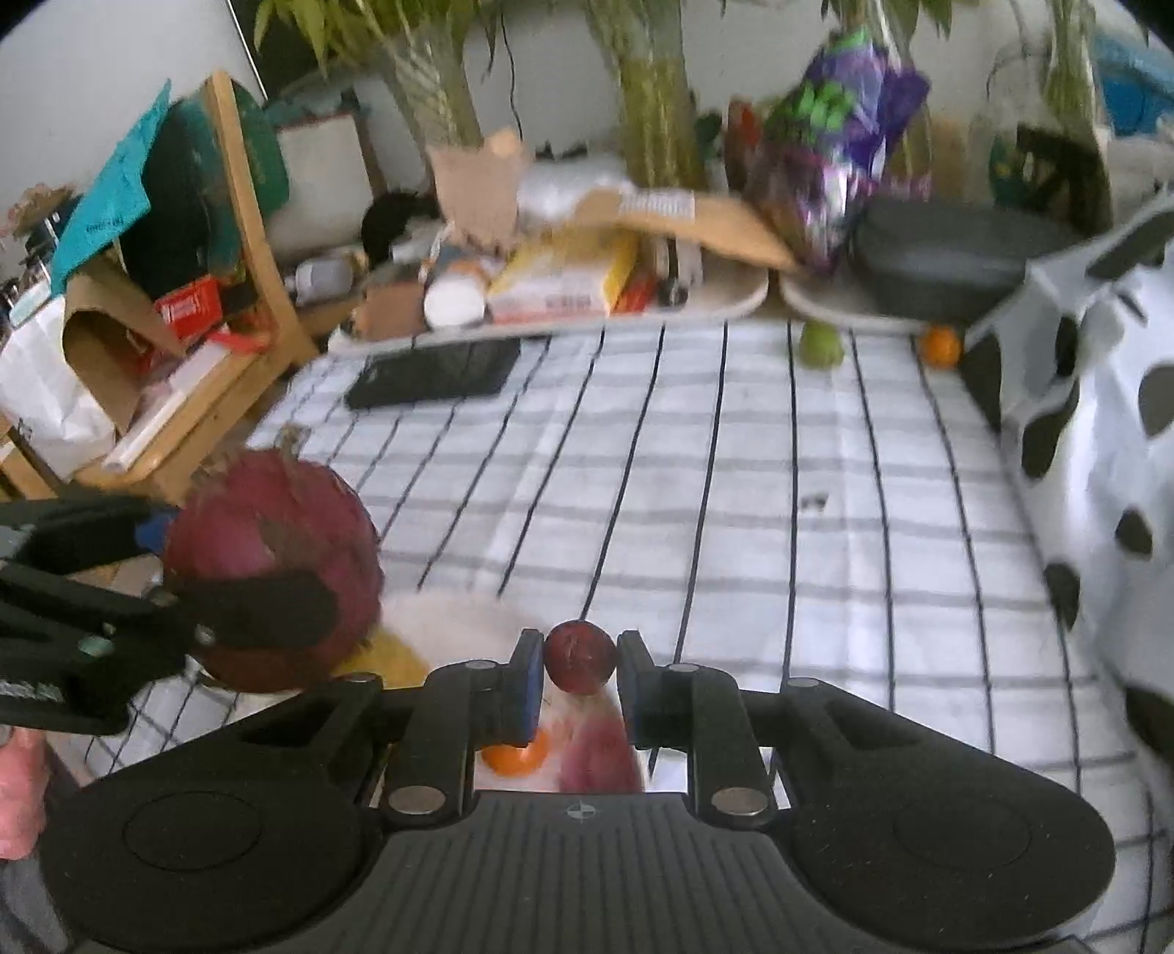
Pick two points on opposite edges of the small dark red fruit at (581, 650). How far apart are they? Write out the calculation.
Real size ≈ 1.8 cm
Edge pixels: (562, 689), (594, 625)
Apparent size = √((594 − 562)² + (689 − 625)²) = 72 px
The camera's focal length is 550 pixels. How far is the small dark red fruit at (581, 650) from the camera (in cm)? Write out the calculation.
Distance = focal length × real size / apparent size = 550 × 1.8 / 72 = 13.8 cm
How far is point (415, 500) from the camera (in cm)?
33.4
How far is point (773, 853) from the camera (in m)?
0.047
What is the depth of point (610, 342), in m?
0.397
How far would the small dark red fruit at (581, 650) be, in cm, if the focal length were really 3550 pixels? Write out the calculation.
Distance = focal length × real size / apparent size = 3550 × 1.8 / 72 = 88.8 cm
